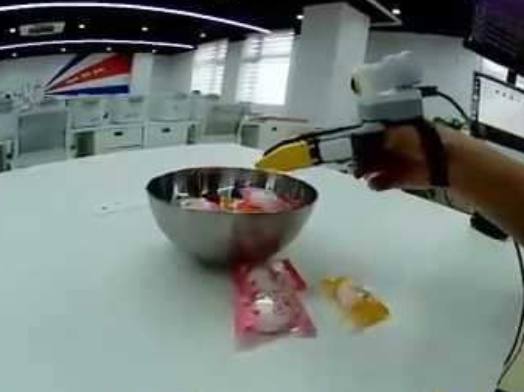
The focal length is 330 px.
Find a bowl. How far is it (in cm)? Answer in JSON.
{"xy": [216, 238], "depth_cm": 30.1}
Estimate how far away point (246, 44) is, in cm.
538.8
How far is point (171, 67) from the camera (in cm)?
578.5
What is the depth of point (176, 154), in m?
1.00
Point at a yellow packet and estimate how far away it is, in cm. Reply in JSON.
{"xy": [366, 310], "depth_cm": 31.2}
